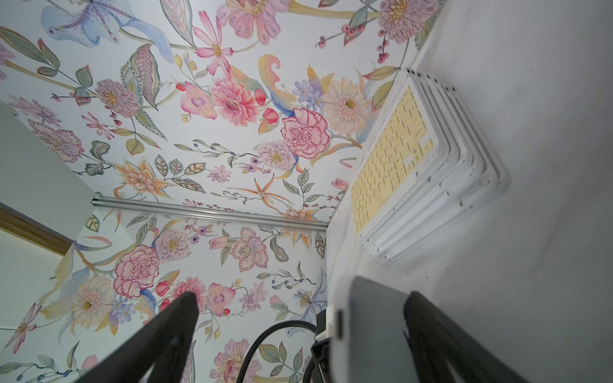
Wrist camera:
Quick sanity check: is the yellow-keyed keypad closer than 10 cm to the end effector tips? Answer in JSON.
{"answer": false}
